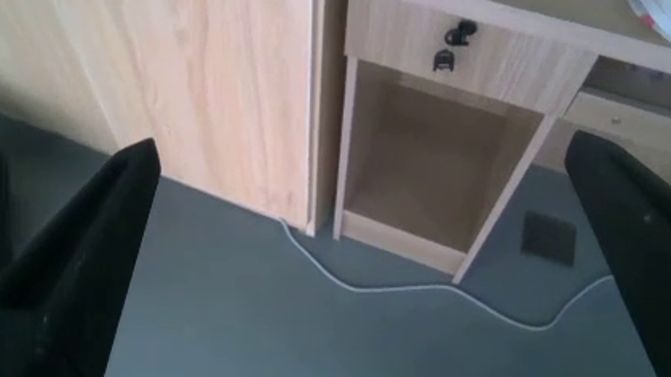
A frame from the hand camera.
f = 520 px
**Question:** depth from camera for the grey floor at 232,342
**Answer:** 101.9 cm

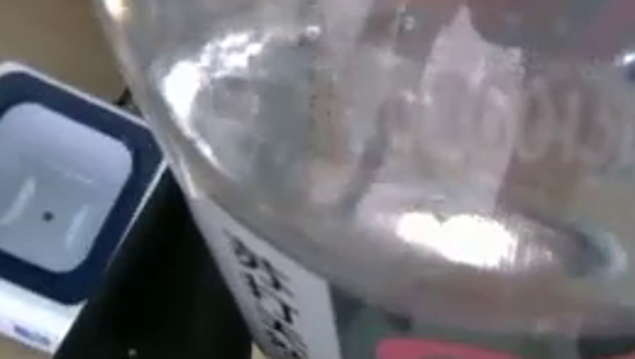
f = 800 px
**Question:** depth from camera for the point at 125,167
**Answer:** 37.9 cm

